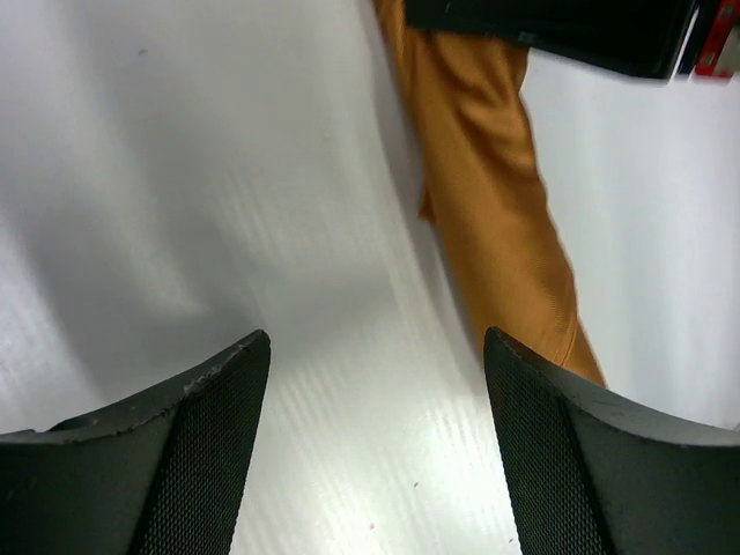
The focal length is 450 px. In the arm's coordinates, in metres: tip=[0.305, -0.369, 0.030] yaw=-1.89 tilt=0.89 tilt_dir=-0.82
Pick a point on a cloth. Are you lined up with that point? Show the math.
Cloth: pixel (483, 201)
Going straight down, the gripper lands at: (343, 324)
Offset right in the image ≈ 0.044 m
Offset up in the image ≈ 0.044 m
Image right, in the arm's axes = (cos(yaw), sin(yaw)) = (cos(-1.89), sin(-1.89)) = (-0.314, -0.949)
Image up, in the arm's axes = (-sin(yaw), cos(yaw)) = (0.949, -0.314)
Move = offset right × image right + offset up × image up = 0.044 × (-0.314, -0.949) + 0.044 × (0.949, -0.314) = (0.028, -0.056) m
New position = tip + move = (0.305, -0.369) + (0.028, -0.056) = (0.333, -0.425) m
Length of the move = √(0.028² + (-0.056)²) = 0.063 m
Lined up (within 0.02 m)? 0.063 ≥ 0.02, so no
